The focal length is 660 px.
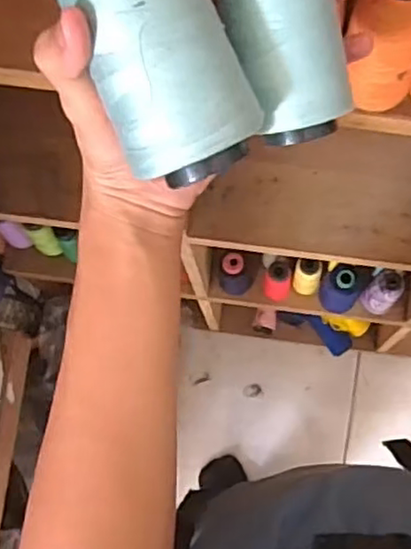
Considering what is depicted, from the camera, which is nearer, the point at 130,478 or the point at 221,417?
the point at 130,478

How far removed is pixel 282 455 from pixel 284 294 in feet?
1.54

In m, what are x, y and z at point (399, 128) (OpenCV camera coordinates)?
(0.137, -0.102, 0.460)

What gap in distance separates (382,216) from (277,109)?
51.7 cm

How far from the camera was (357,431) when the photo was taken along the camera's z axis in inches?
53.29

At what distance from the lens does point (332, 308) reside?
1.03 meters

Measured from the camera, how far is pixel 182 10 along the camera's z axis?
0.25m

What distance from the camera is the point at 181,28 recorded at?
0.827 feet

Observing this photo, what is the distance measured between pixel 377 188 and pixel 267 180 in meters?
0.13

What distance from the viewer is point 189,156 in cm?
26.3

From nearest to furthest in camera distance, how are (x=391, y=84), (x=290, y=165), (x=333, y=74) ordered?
(x=333, y=74)
(x=391, y=84)
(x=290, y=165)

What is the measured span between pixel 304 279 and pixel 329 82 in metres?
0.73

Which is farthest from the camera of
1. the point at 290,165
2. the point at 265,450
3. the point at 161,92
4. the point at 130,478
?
the point at 265,450

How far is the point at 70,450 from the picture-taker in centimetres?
31.7

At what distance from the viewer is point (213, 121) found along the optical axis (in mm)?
257

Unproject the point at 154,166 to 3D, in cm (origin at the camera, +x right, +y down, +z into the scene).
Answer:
(-2.0, -4.3, 27.0)

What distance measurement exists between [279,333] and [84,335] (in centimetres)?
104.3

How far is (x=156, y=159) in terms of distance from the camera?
26.8cm

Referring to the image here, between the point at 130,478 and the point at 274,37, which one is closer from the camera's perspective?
the point at 274,37

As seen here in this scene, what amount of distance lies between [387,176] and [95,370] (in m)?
0.54

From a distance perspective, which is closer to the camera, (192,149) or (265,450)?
(192,149)

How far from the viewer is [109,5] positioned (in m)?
0.25

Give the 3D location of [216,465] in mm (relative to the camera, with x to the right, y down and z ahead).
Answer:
(24, 385, 1323)
